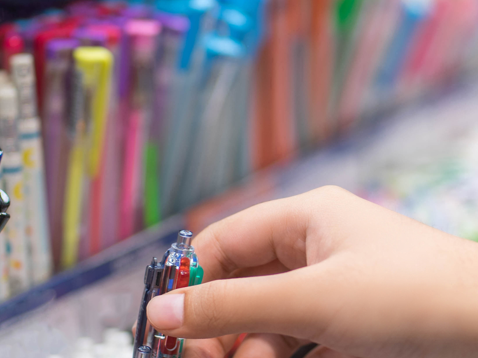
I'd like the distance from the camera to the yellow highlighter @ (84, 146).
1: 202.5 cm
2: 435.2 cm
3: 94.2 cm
3
